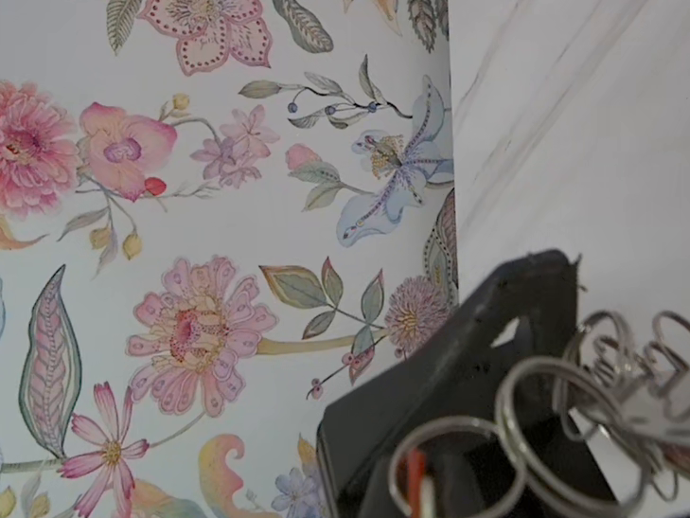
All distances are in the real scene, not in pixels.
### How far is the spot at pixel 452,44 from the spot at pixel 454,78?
4.5 centimetres

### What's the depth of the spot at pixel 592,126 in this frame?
51.9 centimetres

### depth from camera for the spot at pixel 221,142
74.4 centimetres

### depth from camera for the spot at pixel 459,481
9.1 centimetres

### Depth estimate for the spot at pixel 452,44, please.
77.3 centimetres

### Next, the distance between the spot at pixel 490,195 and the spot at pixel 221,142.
31.3 centimetres

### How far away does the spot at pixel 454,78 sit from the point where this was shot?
76.4 centimetres

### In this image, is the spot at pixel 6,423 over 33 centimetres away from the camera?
yes

